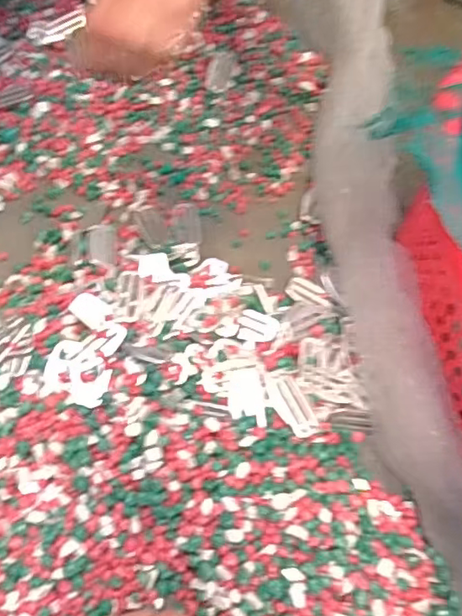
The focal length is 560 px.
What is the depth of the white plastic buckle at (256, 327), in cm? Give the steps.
Opposite edges: (239, 325), (280, 325)
Physical span ≈ 4.1 cm
Apparent span = 280 - 239 = 41 px
Depth = focal length · physical span / apparent span = 560 · 4.1 / 41 = 56.0 cm
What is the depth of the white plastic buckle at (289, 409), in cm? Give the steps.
Opposite edges: (267, 373), (312, 435)
Physical span ≈ 7.1 cm
Apparent span = √((312 - 267)² + (435 - 373)²) = 77 px
Depth = focal length · physical span / apparent span = 560 · 7.1 / 77 = 51.6 cm
